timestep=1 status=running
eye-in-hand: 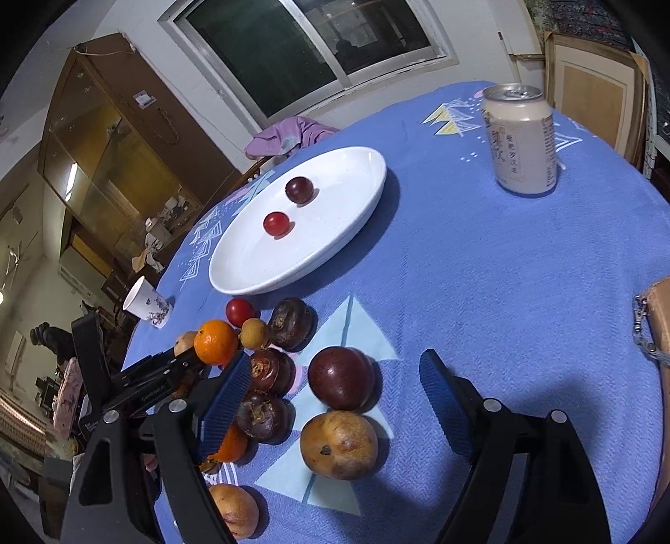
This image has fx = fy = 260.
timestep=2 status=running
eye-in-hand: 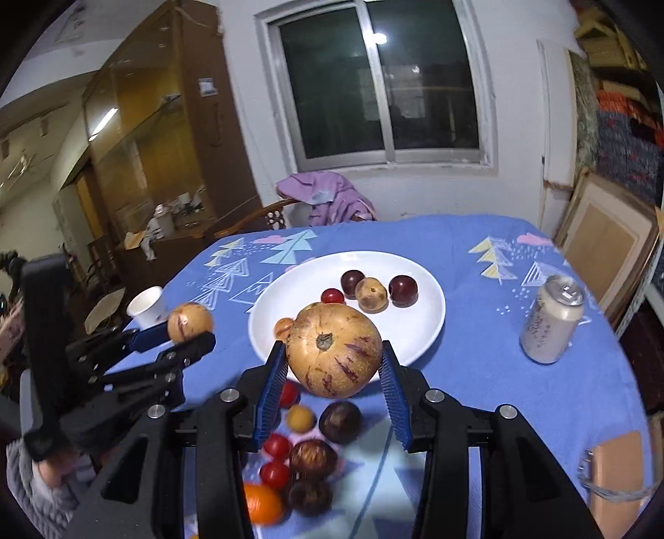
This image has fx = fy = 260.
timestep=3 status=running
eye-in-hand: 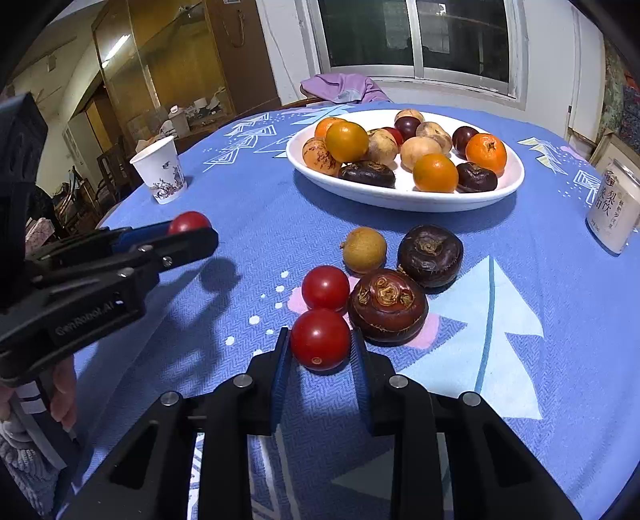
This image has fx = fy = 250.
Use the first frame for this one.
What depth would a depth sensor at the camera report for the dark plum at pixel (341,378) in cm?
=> 13.3 cm
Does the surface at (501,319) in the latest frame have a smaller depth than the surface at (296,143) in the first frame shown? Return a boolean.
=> True
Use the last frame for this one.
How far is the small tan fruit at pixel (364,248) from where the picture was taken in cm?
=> 14.3 cm
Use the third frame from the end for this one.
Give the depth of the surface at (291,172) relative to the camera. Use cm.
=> 38.6 cm
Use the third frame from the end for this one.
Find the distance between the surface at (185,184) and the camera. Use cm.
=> 104.2 cm
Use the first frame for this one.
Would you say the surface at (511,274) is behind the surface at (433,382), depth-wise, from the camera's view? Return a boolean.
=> True
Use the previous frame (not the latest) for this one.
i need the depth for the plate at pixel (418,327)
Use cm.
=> 30.2 cm
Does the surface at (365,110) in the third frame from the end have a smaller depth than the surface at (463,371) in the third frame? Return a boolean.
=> False
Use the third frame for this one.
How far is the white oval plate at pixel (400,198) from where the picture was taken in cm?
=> 15.0 cm
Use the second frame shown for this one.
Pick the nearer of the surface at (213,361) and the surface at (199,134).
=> The surface at (213,361)
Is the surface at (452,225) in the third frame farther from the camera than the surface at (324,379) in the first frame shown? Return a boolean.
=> True
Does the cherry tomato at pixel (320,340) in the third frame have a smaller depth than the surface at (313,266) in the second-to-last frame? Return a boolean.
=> True
